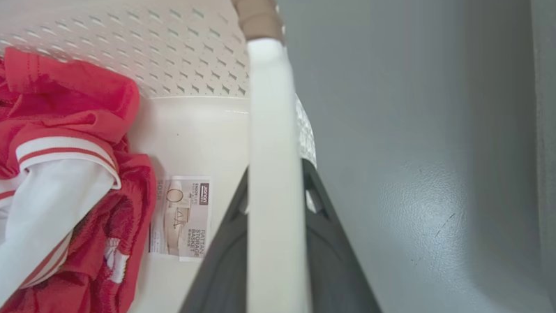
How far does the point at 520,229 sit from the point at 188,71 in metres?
0.358

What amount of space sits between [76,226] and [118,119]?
70 millimetres

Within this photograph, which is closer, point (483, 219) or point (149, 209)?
point (149, 209)

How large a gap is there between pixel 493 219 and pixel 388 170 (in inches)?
4.50

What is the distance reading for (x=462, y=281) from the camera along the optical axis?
36.2cm

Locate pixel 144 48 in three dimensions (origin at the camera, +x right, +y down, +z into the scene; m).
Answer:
(-0.076, -0.062, 0.189)

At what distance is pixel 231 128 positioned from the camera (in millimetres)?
241

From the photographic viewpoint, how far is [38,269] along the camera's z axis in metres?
0.172

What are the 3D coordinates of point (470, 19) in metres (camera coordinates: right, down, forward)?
(0.228, -0.162, 0.400)

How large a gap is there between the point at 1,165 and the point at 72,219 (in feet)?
0.187

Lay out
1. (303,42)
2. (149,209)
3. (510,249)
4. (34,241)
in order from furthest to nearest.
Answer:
1. (303,42)
2. (510,249)
3. (149,209)
4. (34,241)

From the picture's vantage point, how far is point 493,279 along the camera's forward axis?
355 mm

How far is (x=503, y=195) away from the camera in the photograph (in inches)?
14.09

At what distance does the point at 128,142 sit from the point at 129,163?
0.020 metres

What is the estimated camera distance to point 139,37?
18.0 cm

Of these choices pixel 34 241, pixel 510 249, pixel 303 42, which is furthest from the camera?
pixel 303 42

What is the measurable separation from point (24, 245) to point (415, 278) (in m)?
0.354

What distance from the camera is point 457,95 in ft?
1.279

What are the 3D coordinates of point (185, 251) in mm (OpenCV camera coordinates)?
(-64, 66, 240)

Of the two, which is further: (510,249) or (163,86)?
(510,249)

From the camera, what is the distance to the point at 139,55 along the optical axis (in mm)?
197

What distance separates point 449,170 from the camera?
379 mm

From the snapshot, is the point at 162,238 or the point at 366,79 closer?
the point at 162,238
